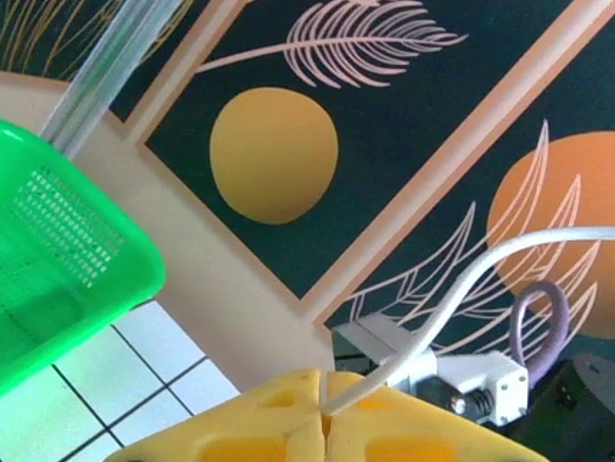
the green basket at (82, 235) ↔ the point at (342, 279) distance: 31.4 centimeters
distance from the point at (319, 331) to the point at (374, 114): 28.4 centimeters
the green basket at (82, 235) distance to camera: 63.0 centimeters
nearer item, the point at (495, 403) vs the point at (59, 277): the point at (495, 403)
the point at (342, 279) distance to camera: 72.5 centimeters
